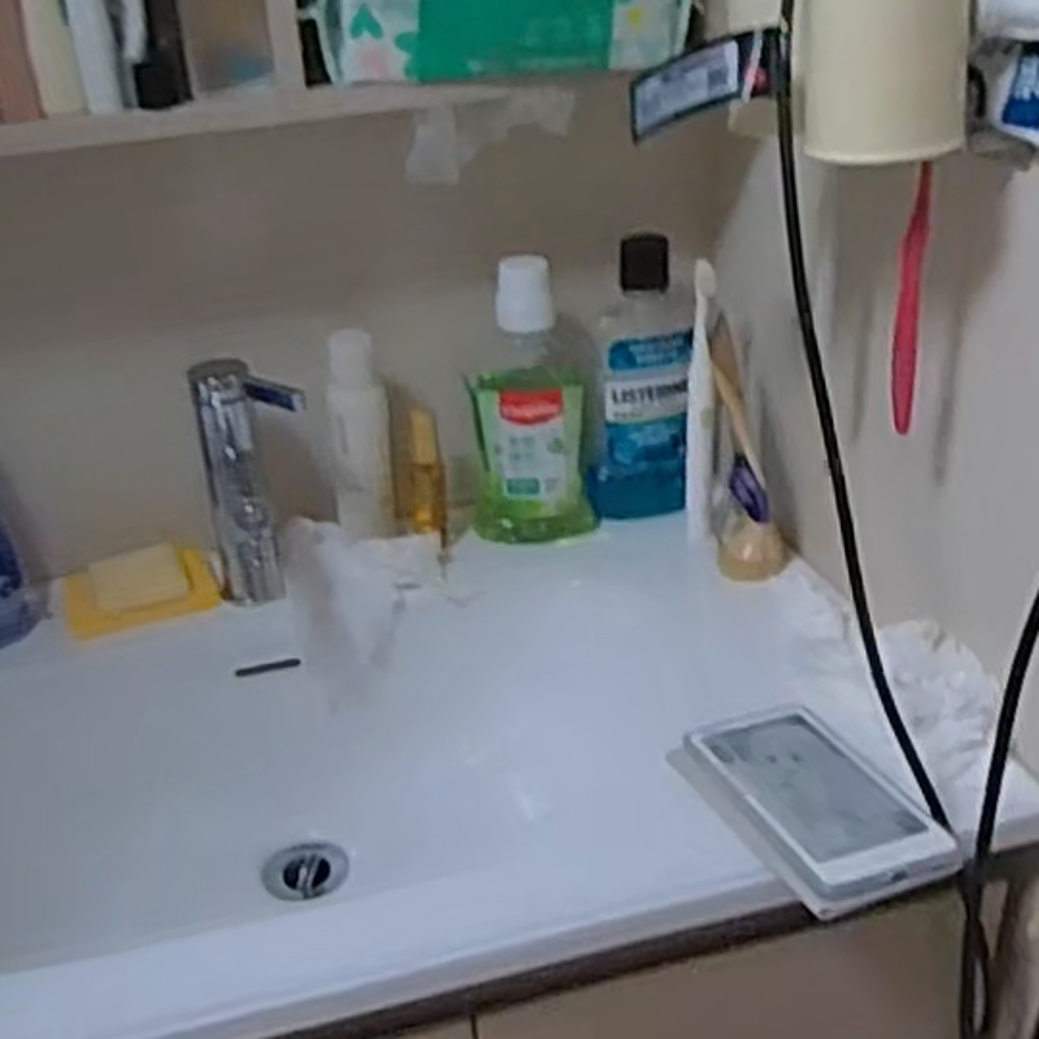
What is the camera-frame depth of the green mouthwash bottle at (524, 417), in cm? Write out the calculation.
Edge pixels: (524, 255), (535, 545)
Real size parallel to the image plane ≈ 22.1 cm
Size in the image = √((535 - 524)² + (545 - 255)²) = 290 px
Focal length ≈ 1200 px
Depth = focal length × real size / size in the image = 1200 × 22.1 / 290 = 91.4 cm
